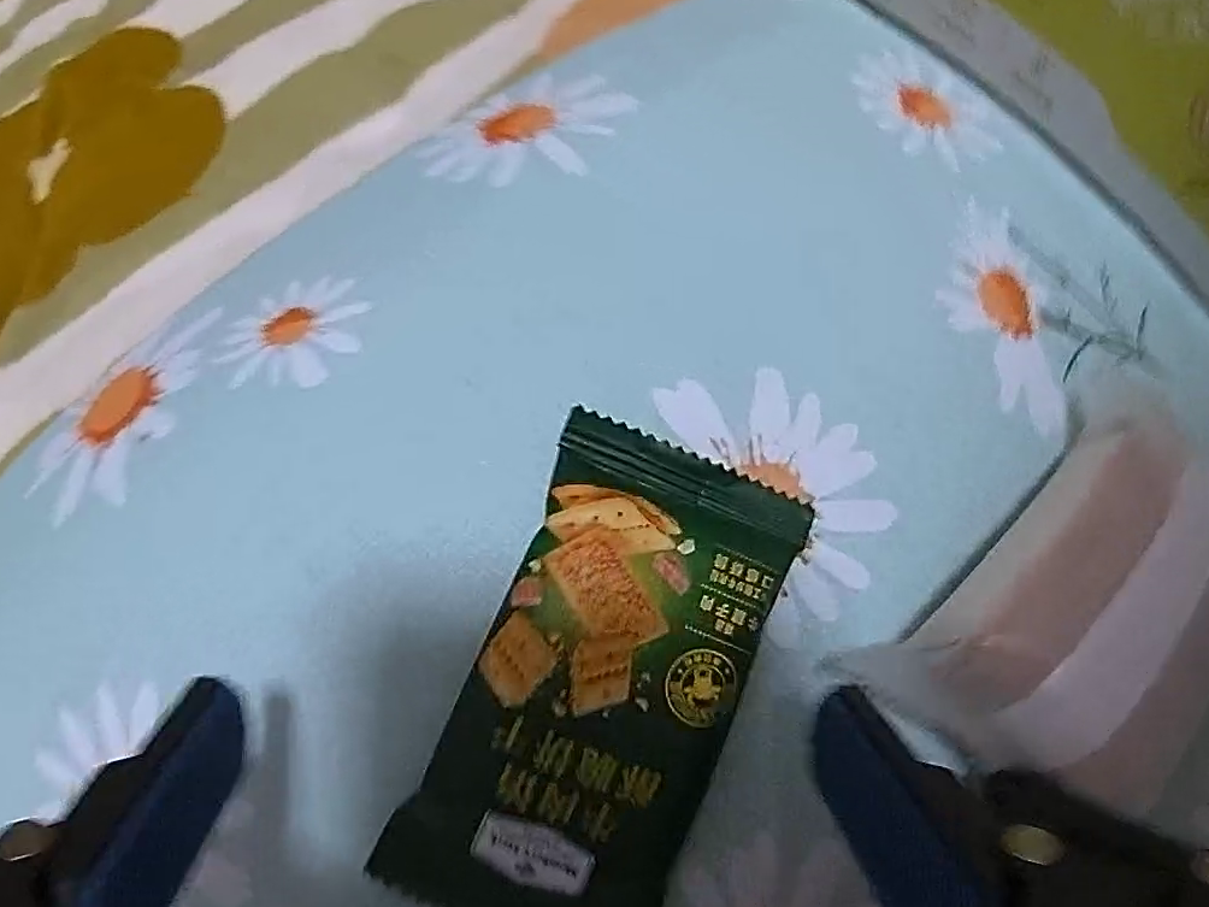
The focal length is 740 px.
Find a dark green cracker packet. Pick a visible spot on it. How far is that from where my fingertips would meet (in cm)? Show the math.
Where the fingertips would meet: at (529, 680), depth ≈ 13.1 cm
Dark green cracker packet: at (593, 699), depth ≈ 12.9 cm
Forward = object depth − fingertip depth = 12.9 − 13.1 = -0.2 cm
Right of the fingertips ≈ 1.1 cm
Down from the fingertips ≈ 0.3 cm
Distance = √(forward² + right² + down²) = √((-0.2)² + 1.1² + 0.3²) = 1.2 cm
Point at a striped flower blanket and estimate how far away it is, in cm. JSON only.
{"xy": [48, 109], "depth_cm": 44.4}
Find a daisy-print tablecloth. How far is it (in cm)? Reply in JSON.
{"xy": [482, 278], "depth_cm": 17.0}
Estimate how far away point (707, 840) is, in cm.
12.9
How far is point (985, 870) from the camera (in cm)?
6.2
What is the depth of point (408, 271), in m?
0.172
